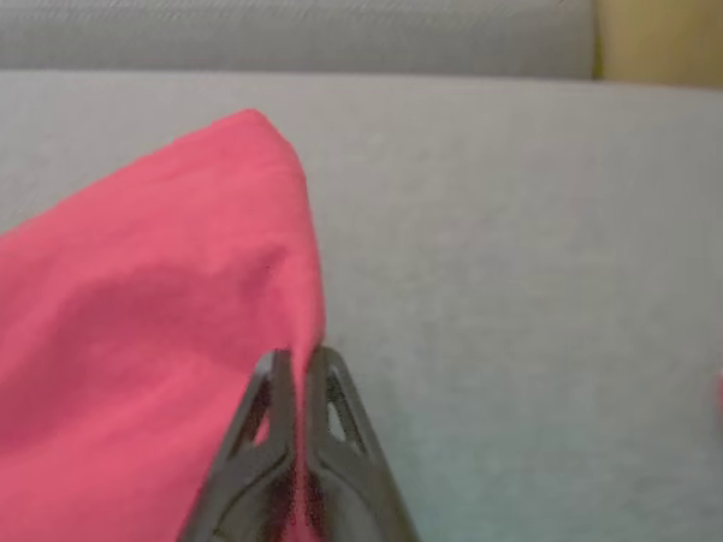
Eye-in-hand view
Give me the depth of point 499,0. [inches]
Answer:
18.1 in
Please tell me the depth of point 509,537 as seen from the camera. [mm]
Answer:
150 mm
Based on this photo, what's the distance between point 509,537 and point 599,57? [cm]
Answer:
43.2 cm
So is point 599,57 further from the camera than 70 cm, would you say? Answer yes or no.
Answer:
no
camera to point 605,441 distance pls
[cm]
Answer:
16.9 cm
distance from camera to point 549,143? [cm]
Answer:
27.0 cm
